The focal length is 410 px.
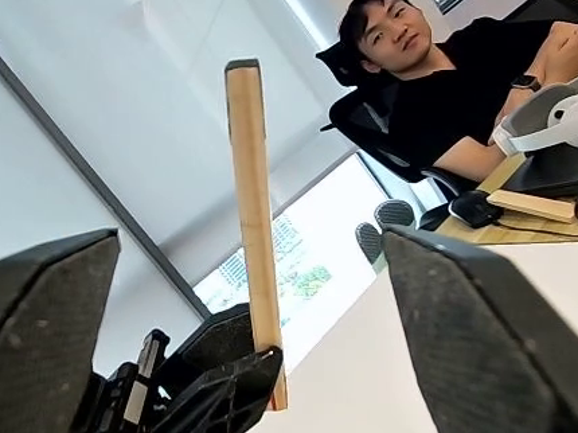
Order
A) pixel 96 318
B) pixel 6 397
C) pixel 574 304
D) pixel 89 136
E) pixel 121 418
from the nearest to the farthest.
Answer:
pixel 6 397 → pixel 96 318 → pixel 121 418 → pixel 574 304 → pixel 89 136

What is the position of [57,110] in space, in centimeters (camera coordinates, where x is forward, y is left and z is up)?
(136.8, 81.9, 37.4)

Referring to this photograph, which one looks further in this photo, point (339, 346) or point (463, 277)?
point (339, 346)

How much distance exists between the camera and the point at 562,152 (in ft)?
2.129

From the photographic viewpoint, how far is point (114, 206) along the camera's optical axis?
140.6 centimetres

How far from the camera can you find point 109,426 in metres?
0.170

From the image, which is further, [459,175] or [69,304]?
[459,175]

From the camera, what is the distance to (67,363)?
0.074 m

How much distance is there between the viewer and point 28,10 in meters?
1.355

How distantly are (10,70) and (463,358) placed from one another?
1.654m

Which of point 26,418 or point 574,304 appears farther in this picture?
point 574,304

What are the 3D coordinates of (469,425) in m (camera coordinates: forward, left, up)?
(0.069, -0.029, -0.034)

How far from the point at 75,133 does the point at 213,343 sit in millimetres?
1431

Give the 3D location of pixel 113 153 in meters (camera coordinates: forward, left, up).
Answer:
(1.443, 0.646, 0.230)

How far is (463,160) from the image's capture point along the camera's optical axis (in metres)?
0.958

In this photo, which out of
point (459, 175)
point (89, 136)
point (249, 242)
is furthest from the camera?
point (89, 136)

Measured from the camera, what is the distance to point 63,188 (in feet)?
4.408

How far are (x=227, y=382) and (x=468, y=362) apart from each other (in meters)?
0.103

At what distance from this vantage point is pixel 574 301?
425mm

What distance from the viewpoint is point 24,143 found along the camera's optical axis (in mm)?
1300
